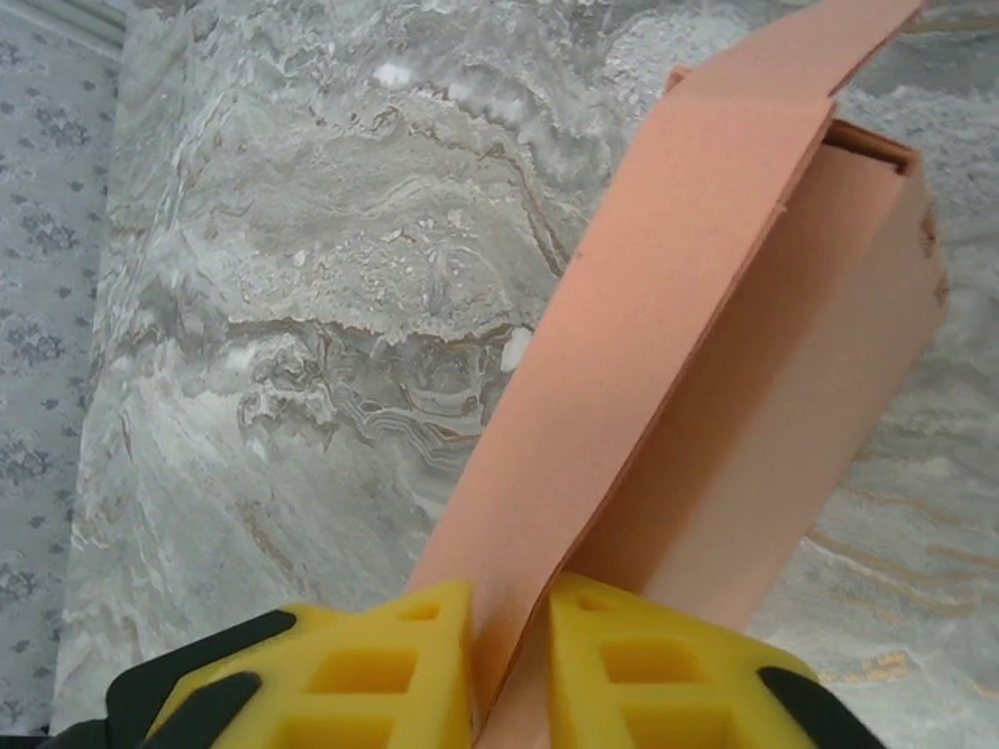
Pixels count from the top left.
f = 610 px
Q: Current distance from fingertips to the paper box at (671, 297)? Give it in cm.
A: 5.2
